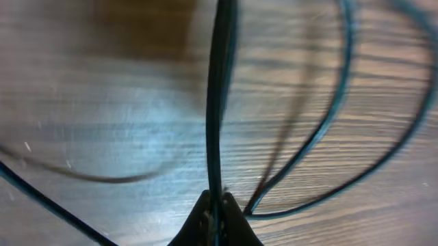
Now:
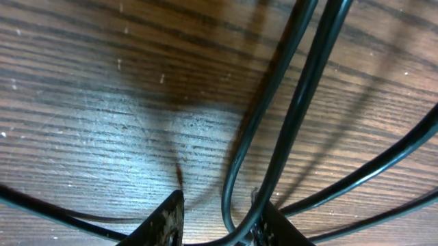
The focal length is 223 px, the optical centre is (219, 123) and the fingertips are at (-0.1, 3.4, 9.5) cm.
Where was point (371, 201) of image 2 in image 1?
[338, 171]
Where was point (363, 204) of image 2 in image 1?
[332, 175]
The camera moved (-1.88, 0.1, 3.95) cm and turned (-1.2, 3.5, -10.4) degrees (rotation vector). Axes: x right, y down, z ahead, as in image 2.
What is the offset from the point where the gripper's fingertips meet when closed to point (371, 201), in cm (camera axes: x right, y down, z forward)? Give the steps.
In image 1: (338, 171)
Lens distortion: small
With the camera's turn undone = (338, 171) rotated by (1.2, -3.5, 10.4) degrees = (311, 184)
Disparity in x = 311 − 371 = -60 px
Pixels from centre = 311 − 219 = 92 px
Depth = (focal length × move right − pixels from centre × move ahead) ÷ disparity = (223 × (-1.88) − 92 × 3.95) ÷ (-60) = (-419.24 − 363.4) ÷ (-60) = -782.64 ÷ (-60) = 13.0 cm
Right of the camera = (x − centre x) × depth ÷ focal length = (371 − 219) × 13.0 ÷ 223 = 8.9 cm
Down from the camera = (y − centre y) × depth ÷ focal length = (201 − 123) × 13.0 ÷ 223 = 4.5 cm
Offset = (right, down, depth) − fingertips = (8.9, 4.5, 13.0) − (-0.1, 3.4, 9.5) = (9.0, 1.1, 3.5) cm
Is that point where the fingertips would close? no
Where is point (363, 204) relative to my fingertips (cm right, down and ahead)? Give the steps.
In image 1: (332, 175)
Lens distortion: small
With the camera's turn undone = (332, 175) rotated by (1.2, -3.5, 10.4) degrees = (305, 186)
Disparity in x = 305 − 363 = -58 px
Pixels from centre = 305 − 219 = 86 px
Depth = (focal length × move right − pixels from centre × move ahead) ÷ disparity = (223 × (-1.88) − 86 × 3.95) ÷ (-58) = (-419.24 − 339.7) ÷ (-58) = -758.94 ÷ (-58) = 13.1 cm
Right of the camera = (x − centre x) × depth ÷ focal length = (363 − 219) × 13.1 ÷ 223 = 8.5 cm
Down from the camera = (y − centre y) × depth ÷ focal length = (204 − 123) × 13.1 ÷ 223 = 4.8 cm
Offset = (right, down, depth) − fingertips = (8.5, 4.8, 13.1) − (-0.1, 3.4, 9.5) = (8.6, 1.4, 3.6) cm
Is that point where the fingertips would close? no
